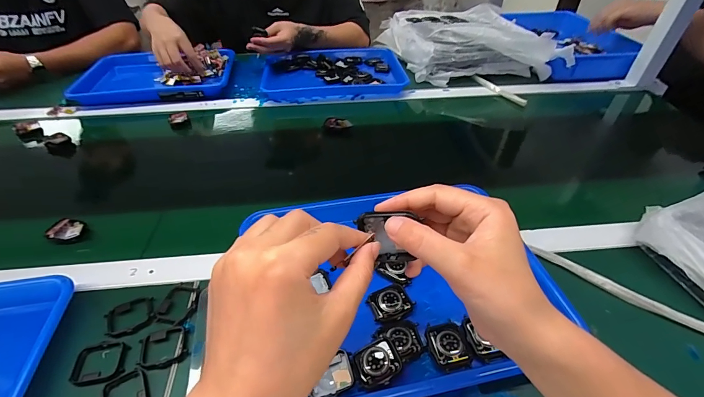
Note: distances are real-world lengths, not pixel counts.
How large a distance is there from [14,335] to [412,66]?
0.797 m

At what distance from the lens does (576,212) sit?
0.724 meters

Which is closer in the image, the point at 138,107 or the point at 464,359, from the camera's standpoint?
the point at 464,359

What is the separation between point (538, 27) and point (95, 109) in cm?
115.0

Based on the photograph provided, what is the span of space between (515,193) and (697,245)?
45.2 centimetres

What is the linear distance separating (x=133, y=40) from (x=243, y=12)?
31.2 cm

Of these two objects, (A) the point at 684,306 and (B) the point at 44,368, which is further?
(A) the point at 684,306

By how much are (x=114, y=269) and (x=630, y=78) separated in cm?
99.8

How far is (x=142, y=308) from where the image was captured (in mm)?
387

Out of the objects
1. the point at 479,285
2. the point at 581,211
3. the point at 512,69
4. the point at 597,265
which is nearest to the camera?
the point at 479,285

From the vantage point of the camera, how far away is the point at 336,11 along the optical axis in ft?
3.287

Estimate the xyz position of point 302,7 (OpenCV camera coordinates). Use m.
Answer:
(-0.145, -0.556, 1.005)

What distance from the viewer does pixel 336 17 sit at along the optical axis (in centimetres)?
100.7

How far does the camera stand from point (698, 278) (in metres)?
0.366

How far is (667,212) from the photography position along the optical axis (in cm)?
40.9

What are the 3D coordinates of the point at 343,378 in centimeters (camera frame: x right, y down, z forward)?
(-0.8, 16.2, 31.1)

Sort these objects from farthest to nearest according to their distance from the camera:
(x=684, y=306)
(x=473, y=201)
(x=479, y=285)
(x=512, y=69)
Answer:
(x=512, y=69), (x=684, y=306), (x=473, y=201), (x=479, y=285)

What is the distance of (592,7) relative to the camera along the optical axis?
128.1 cm

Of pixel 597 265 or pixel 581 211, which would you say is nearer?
pixel 597 265

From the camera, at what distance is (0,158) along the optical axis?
0.999 meters

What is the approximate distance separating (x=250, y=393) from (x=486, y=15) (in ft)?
3.317

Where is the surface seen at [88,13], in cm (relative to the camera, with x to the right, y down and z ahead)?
(-73.9, -51.7, 96.9)

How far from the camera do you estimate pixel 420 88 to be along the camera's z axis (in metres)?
0.792
